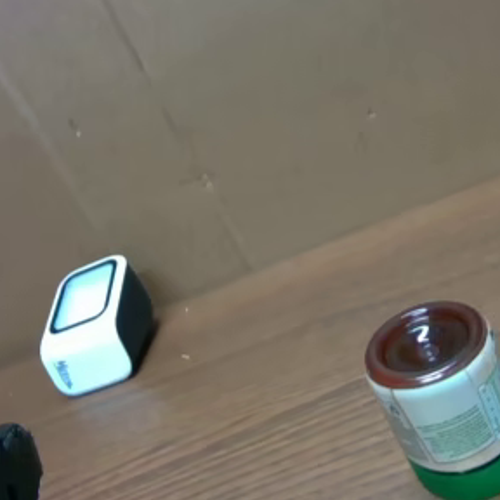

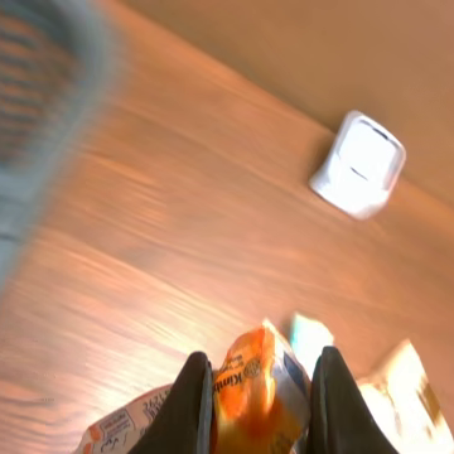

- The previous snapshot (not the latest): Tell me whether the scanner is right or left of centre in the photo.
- left
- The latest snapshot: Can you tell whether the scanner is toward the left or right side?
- right
